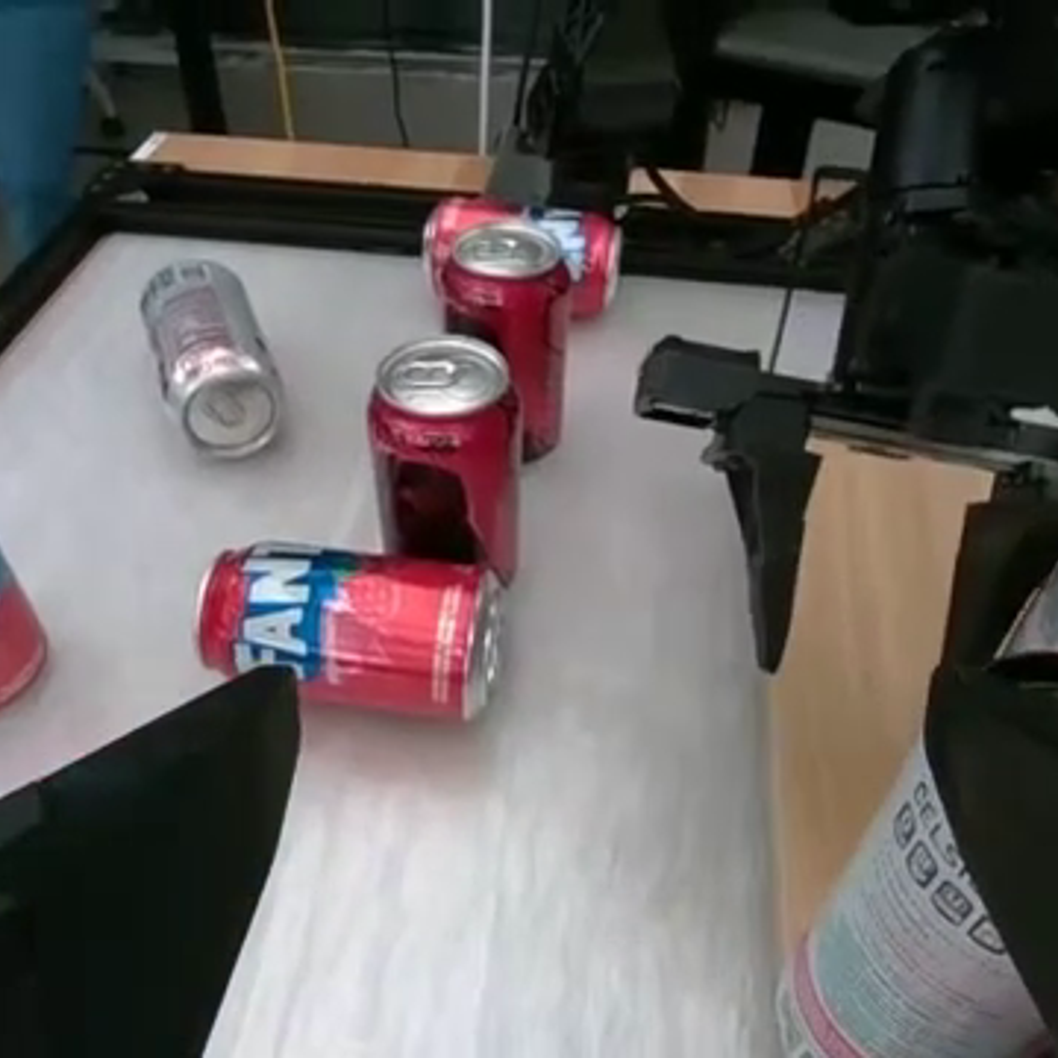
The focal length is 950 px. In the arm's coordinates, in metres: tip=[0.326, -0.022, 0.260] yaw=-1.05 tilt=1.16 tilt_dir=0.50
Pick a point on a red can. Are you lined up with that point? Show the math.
Red can: pixel (380, 627)
Where the gripper would land, going straight down: below the image
Error right in the image ≈ -0.057 m
Error up in the image ≈ 0.185 m
Image right, in the arm's axes = (cos(yaw), sin(yaw)) = (cos(-1.05), sin(-1.05)) = (0.498, -0.867)
Image up, in the arm's axes = (-sin(yaw), cos(yaw)) = (0.867, 0.498)
Move = error right × image right + error up × image up = -0.057 × (0.498, -0.867) + 0.185 × (0.867, 0.498) = (0.132, 0.142) m
New position = tip + move = (0.326, -0.022) + (0.132, 0.142) = (0.458, 0.120) m
Length of the move = √(0.132² + 0.142²) = 0.194 m
Lined up (within 0.02 m)? 0.194 ≥ 0.02, so no
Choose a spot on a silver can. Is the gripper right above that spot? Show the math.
Silver can: pixel (218, 371)
Where the gripper would land, going straight down: below the image
Error right in the image ≈ -0.159 m
Error up in the image ≈ 0.352 m
Image right, in the arm's axes = (cos(yaw), sin(yaw)) = (cos(-1.05), sin(-1.05)) = (0.498, -0.867)
Image up, in the arm's axes = (-sin(yaw), cos(yaw)) = (0.867, 0.498)
Move = error right × image right + error up × image up = -0.159 × (0.498, -0.867) + 0.352 × (0.867, 0.498) = (0.226, 0.313) m
New position = tip + move = (0.326, -0.022) + (0.226, 0.313) = (0.552, 0.291) m
Length of the move = √(0.226² + 0.313²) = 0.386 m
Lined up (within 0.02 m)? 0.386 ≥ 0.02, so no
